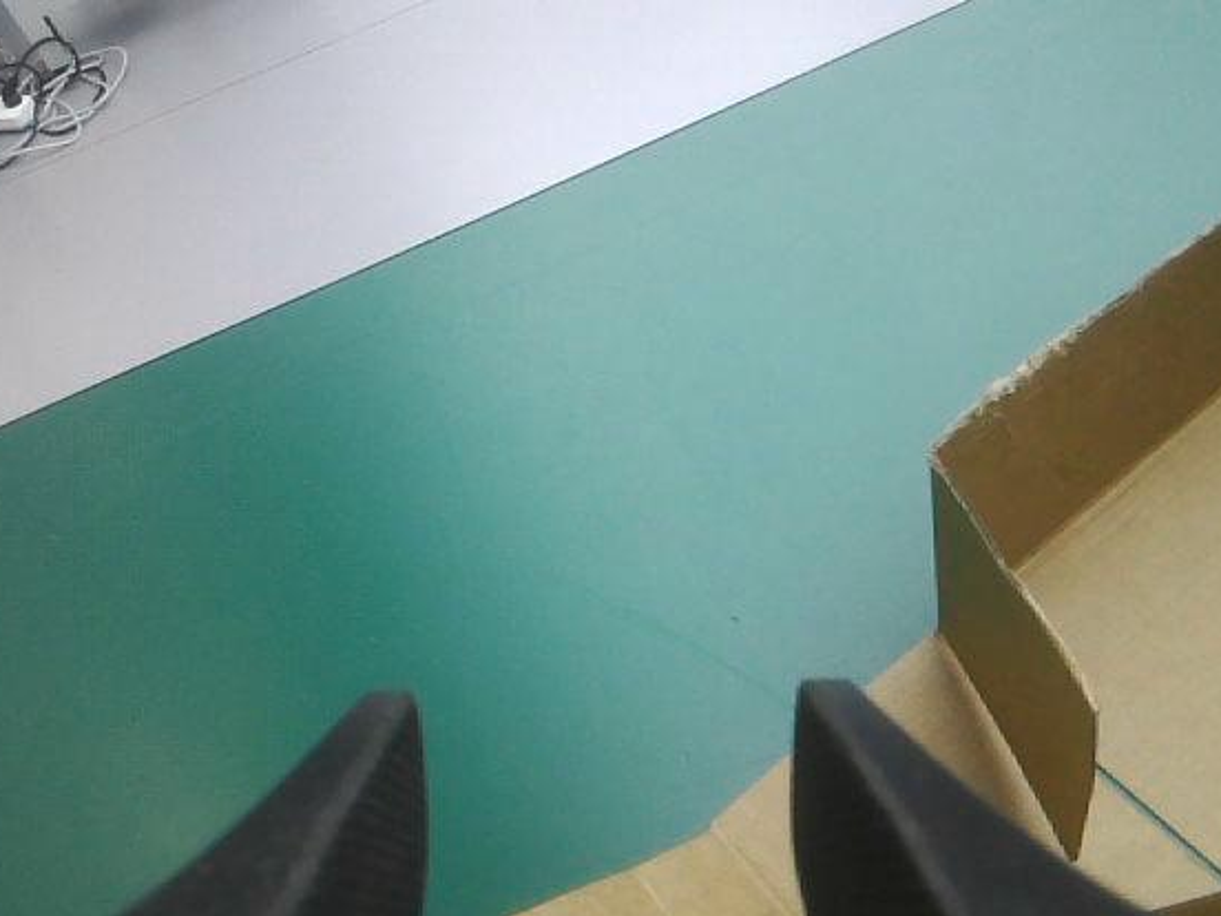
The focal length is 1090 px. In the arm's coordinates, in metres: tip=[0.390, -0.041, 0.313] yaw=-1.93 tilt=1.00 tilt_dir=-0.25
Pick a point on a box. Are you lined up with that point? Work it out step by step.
Box: pixel (1162, 574)
Spot straight below the gripper: below the picture
Gap right in the picture ≈ 0.150 m
Gap up in the picture ≈ 0.139 m
Picture right, in the arm's axes = (cos(yaw), sin(yaw)) = (cos(-1.93), sin(-1.93)) = (-0.352, -0.936)
Picture up, in the arm's axes = (-sin(yaw), cos(yaw)) = (0.936, -0.352)
Move = gap right · picture right + gap up · picture up = 0.150 · (-0.352, -0.936) + 0.139 · (0.936, -0.352) = (0.077, -0.189) m
Target = tip + move = (0.390, -0.041) + (0.077, -0.189) = (0.467, -0.230) m
Length of the move = √(0.077² + (-0.189)²) = 0.204 m
Lined up (within 0.02 m)? 0.204 ≥ 0.02, so no
